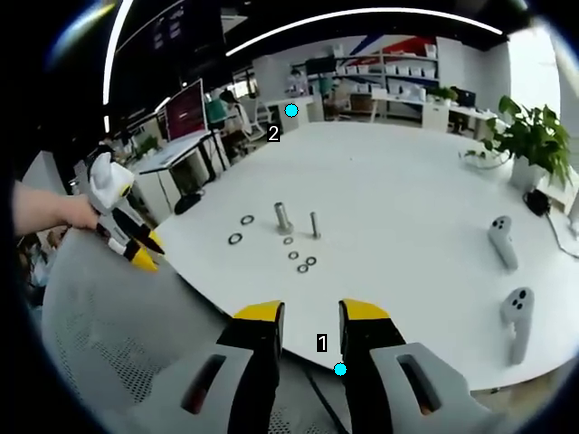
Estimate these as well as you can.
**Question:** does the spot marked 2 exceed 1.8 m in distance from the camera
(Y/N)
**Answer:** Y

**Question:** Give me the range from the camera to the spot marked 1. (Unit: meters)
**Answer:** approximately 0.18 m

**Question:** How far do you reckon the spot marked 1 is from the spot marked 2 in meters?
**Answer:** approximately 3.69 m

